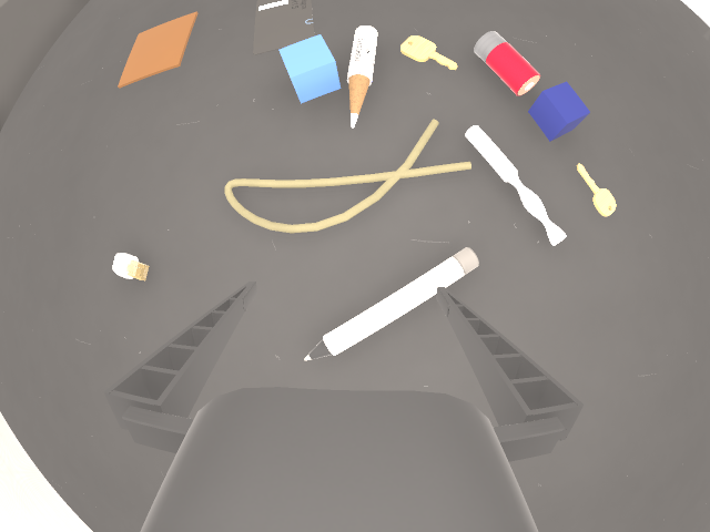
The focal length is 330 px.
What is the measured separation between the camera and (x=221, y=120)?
22.3cm

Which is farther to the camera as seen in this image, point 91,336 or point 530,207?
point 91,336

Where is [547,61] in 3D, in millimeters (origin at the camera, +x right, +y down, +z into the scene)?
(166, -177, 209)

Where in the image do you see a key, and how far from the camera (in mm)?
[424,51], 214 mm

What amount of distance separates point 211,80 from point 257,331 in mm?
212

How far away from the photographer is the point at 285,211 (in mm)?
210

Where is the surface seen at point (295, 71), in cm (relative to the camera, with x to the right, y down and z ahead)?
(-3.9, -12.9, 18.8)

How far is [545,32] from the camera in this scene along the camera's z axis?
0.21m

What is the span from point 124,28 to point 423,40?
36.3 cm

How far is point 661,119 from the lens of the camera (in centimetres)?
19.5

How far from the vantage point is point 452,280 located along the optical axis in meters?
0.18

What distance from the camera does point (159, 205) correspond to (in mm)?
219

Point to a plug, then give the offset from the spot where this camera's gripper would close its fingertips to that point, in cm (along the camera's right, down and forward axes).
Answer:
(129,267), offset (-16.3, -1.2, 2.8)

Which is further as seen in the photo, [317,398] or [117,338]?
[117,338]

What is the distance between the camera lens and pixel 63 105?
25.2 cm

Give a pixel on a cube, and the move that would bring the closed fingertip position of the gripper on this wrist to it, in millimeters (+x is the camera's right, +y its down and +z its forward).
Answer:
(311,68), offset (-24, -144, 12)

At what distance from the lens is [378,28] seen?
0.22 metres

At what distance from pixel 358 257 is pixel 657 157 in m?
0.28

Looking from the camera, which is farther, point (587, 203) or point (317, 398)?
point (587, 203)

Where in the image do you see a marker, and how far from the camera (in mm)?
(395, 305), 184 mm

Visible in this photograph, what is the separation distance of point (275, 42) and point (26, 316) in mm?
380
